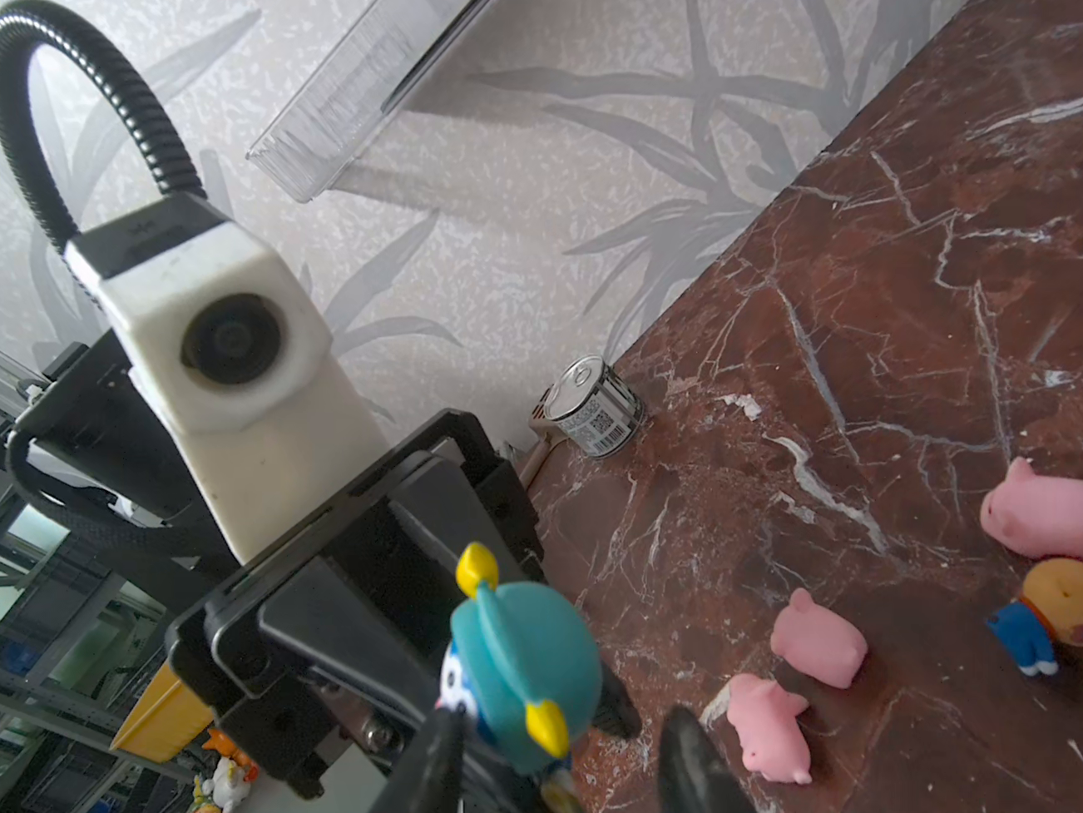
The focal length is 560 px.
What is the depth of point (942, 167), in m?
0.439
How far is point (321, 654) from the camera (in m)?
0.123
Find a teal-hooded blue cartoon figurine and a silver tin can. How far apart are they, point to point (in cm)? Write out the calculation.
Teal-hooded blue cartoon figurine: at (520, 673), depth ≈ 8.9 cm
Silver tin can: at (592, 407), depth ≈ 51.1 cm
Gap in the image plane ≈ 5.8 cm
Depth gap = 51.1 - 8.9 = 42.2 cm
Total distance = √(gap in the image plane² + depth gap²) = √(5.8² + 42.2²) = 42.6 cm
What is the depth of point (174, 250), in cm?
11.5
